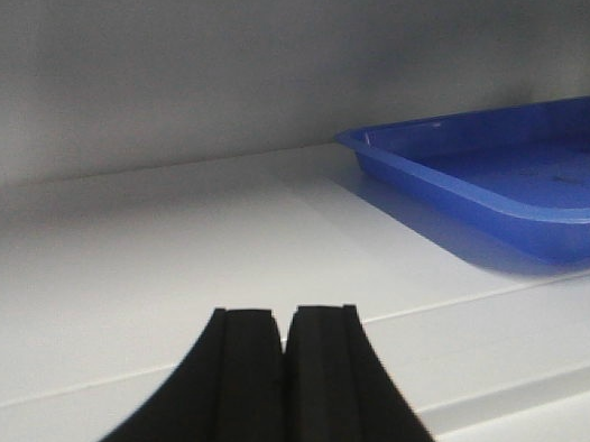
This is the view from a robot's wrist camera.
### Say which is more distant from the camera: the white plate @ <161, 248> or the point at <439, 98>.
not in frame

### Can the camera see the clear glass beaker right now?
nope

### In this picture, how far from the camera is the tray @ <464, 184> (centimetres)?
29 cm

